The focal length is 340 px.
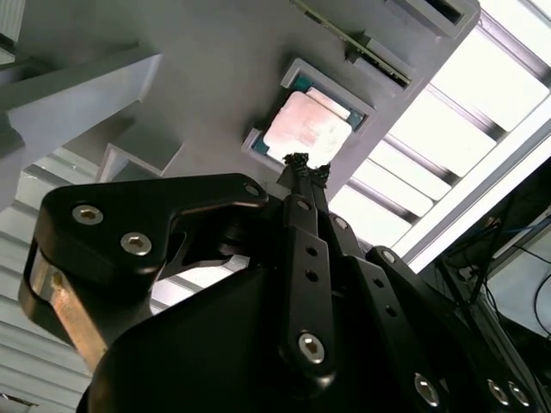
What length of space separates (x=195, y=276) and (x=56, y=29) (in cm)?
20.2

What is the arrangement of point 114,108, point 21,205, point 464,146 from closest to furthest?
point 114,108
point 464,146
point 21,205

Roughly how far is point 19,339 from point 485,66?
481 millimetres

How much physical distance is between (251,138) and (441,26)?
0.379ft

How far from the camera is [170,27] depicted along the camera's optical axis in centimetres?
19.2

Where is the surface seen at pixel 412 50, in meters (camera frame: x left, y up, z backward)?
(-0.078, 0.087, -0.191)

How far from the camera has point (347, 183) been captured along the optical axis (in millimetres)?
246

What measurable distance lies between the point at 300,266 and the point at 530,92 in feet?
0.695

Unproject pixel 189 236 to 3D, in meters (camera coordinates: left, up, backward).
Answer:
(0.025, -0.009, -0.102)

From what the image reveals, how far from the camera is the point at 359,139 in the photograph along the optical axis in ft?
0.722

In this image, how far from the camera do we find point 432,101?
21.2 centimetres

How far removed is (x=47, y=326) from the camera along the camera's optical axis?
0.082 m

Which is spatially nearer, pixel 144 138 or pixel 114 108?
pixel 114 108

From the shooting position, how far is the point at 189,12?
188 millimetres

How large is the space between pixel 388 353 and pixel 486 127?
206mm

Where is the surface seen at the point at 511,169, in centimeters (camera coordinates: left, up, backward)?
(-16.4, 2.5, -23.3)

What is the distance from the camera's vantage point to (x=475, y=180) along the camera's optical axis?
23.9 centimetres

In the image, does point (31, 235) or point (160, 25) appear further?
point (31, 235)

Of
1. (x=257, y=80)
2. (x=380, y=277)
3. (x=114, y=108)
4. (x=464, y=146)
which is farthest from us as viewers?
(x=464, y=146)

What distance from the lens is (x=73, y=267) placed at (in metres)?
0.070

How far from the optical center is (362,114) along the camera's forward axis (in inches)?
7.92

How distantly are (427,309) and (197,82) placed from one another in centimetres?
17.6

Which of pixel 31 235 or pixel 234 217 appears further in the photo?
pixel 31 235
